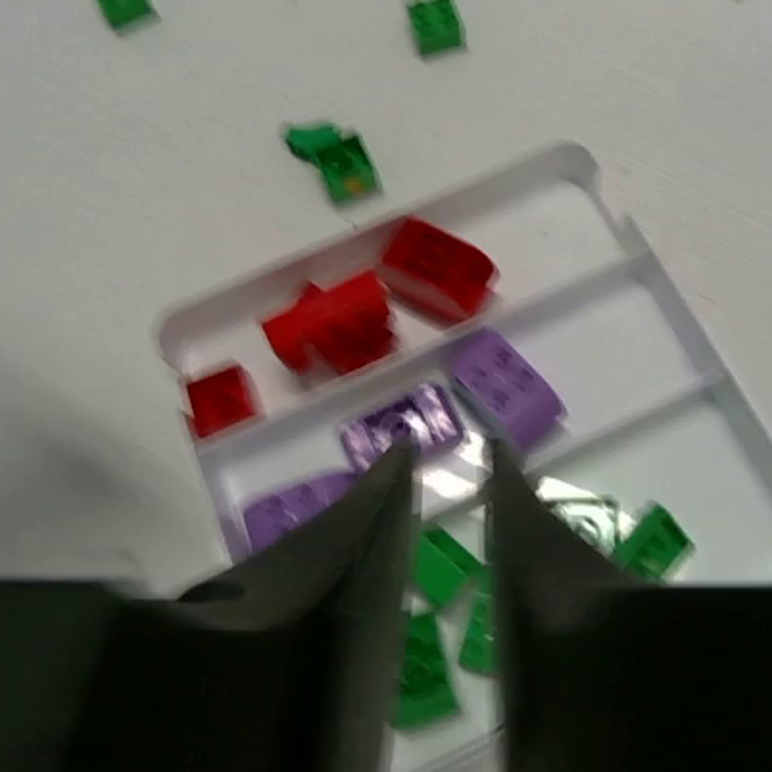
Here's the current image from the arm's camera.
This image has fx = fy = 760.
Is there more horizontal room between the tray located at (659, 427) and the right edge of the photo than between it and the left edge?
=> no
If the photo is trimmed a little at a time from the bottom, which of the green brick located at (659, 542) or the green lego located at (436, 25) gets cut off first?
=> the green brick
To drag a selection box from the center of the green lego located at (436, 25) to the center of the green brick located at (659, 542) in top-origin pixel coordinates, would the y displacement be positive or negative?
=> positive
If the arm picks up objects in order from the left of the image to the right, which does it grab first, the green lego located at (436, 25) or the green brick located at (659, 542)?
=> the green lego
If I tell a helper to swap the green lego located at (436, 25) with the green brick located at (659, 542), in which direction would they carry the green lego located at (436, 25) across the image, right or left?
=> right
